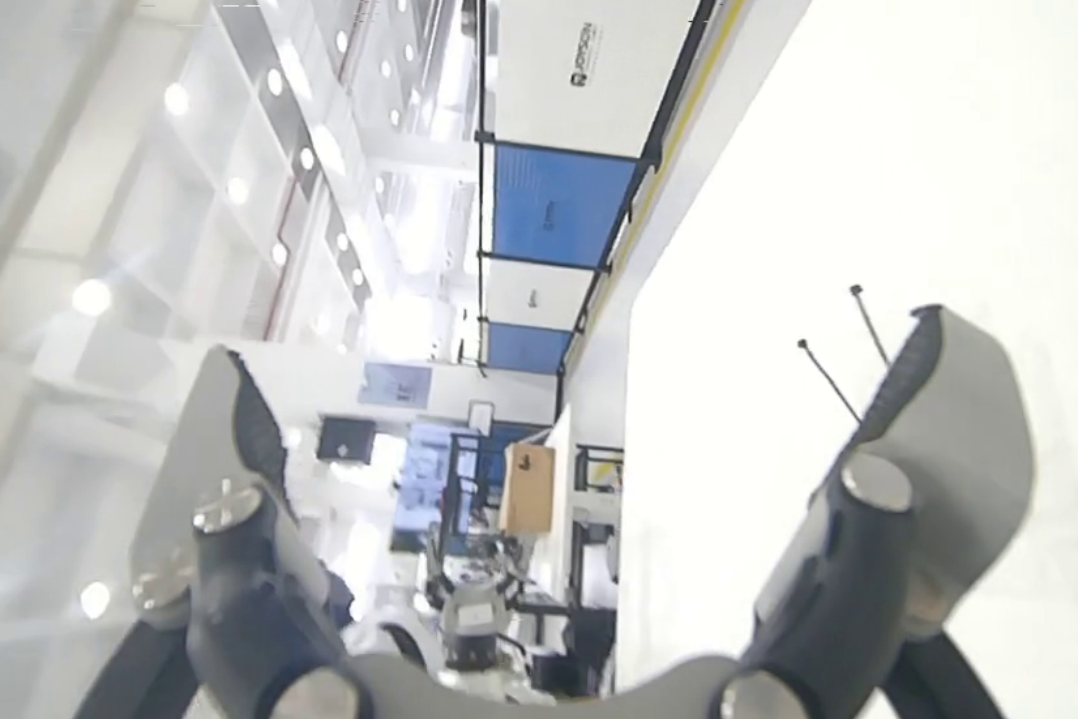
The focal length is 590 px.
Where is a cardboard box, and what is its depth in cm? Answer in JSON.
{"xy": [531, 467], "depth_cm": 216.6}
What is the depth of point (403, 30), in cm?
502.9
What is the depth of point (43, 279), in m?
3.17
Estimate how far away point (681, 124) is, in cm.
320.0
